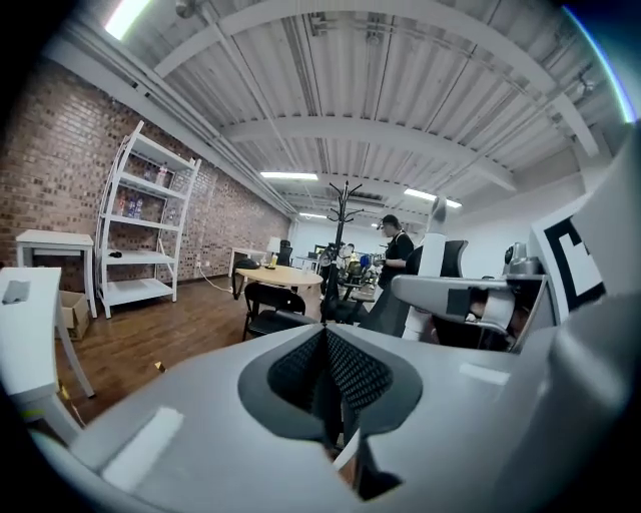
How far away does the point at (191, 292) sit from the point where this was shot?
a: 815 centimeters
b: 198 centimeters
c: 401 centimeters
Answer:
b
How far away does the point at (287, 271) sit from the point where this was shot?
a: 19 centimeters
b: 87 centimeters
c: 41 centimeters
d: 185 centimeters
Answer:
d
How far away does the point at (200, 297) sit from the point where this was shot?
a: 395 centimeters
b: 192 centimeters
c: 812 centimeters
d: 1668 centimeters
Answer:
b
